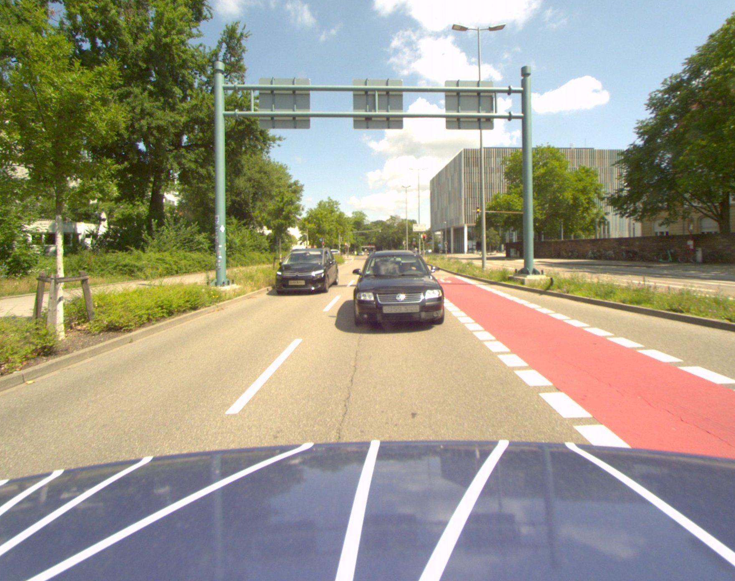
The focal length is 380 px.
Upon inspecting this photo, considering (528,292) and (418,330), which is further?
(528,292)

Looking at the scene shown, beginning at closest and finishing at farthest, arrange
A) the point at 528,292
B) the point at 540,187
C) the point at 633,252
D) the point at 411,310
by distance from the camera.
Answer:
the point at 411,310, the point at 528,292, the point at 633,252, the point at 540,187

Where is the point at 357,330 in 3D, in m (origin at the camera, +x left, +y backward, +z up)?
(0.19, -7.31, -0.74)

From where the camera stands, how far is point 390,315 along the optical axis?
650 centimetres

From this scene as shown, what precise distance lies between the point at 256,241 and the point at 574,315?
31300 mm

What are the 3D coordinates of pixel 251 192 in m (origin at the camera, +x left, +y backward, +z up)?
(10.48, -33.89, 8.95)

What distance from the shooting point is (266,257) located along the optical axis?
116ft

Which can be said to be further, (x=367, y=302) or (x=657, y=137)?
(x=657, y=137)

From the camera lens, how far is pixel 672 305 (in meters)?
7.81

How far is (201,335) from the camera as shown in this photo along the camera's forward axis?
7941mm

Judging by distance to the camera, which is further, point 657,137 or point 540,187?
point 540,187

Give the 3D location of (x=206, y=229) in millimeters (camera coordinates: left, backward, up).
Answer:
(11879, -28042, 4578)

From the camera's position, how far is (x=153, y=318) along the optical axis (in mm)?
8155

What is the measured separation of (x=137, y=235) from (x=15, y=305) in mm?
13035

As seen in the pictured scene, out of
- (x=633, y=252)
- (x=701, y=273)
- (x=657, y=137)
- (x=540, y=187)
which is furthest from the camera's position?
(x=540, y=187)

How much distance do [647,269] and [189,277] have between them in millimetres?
29984

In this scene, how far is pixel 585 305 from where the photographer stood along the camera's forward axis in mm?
9078

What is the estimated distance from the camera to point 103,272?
17125 millimetres

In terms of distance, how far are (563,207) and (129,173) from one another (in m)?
46.7

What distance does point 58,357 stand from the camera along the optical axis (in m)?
6.09

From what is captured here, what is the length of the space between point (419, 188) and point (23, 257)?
141ft

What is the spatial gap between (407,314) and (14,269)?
1511cm

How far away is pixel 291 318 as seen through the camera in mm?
9461
